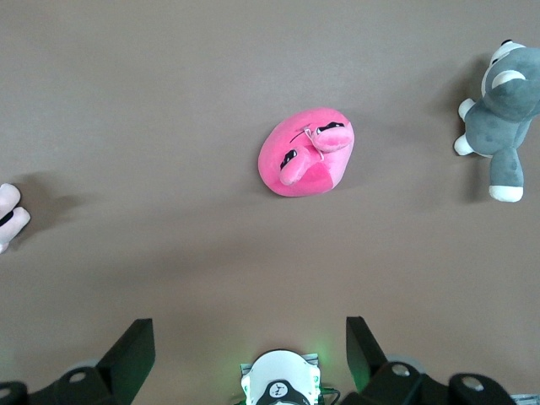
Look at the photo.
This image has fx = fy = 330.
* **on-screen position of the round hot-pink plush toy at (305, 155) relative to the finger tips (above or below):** above
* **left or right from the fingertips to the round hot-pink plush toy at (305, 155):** right
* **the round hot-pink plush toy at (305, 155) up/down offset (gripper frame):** up: 0.093 meters
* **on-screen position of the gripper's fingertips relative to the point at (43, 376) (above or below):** above
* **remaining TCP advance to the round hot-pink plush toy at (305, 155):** 0.337 meters
